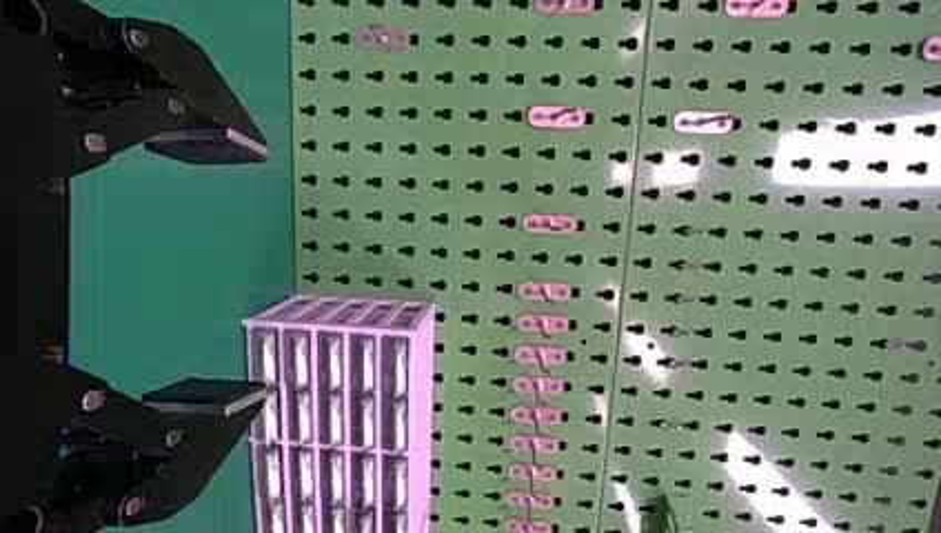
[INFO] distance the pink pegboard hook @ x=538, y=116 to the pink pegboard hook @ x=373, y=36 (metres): 0.26
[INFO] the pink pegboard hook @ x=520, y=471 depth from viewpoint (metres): 0.77
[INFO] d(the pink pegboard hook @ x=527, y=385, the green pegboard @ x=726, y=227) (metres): 0.37
